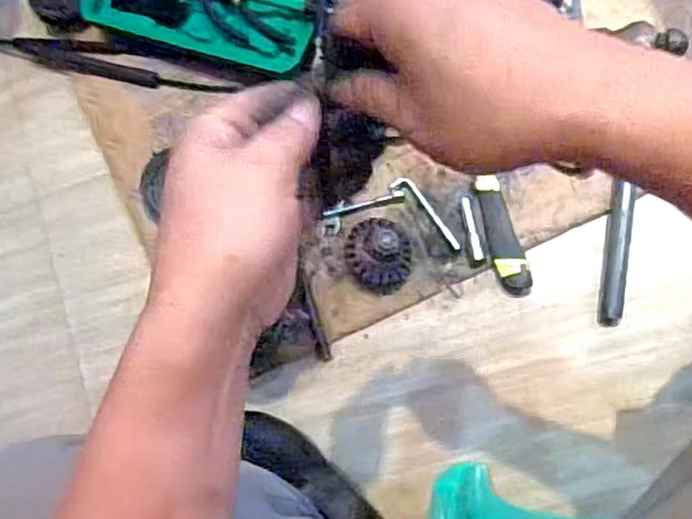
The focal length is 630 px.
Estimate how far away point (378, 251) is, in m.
0.722
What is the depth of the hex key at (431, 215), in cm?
76.9
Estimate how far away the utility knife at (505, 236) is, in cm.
74.7
